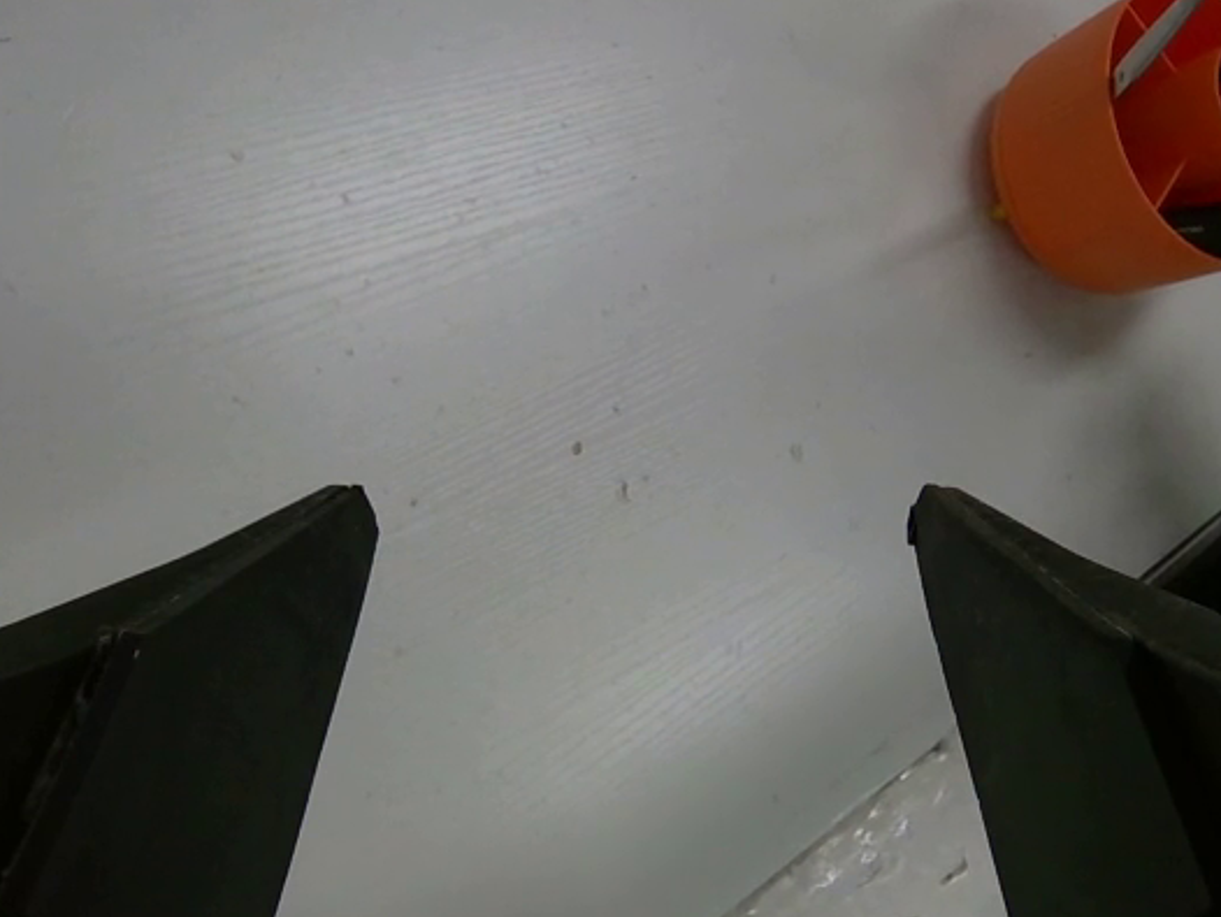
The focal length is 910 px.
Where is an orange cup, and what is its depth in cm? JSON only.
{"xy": [1085, 170], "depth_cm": 43.7}
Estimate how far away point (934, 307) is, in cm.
47.6
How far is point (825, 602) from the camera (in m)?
0.42
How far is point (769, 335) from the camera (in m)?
0.43
